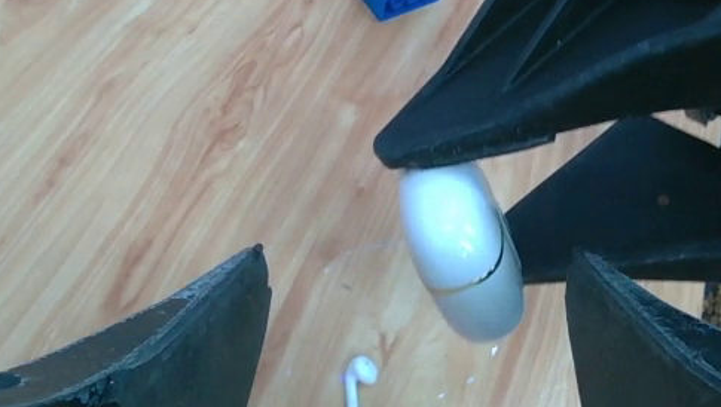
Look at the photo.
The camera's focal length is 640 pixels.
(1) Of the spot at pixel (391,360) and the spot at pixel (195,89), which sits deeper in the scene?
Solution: The spot at pixel (195,89), I'd say.
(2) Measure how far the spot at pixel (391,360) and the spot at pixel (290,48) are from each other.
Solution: Somewhere around 25.3 centimeters.
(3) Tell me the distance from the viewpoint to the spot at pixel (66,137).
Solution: About 44.3 centimeters from the camera.
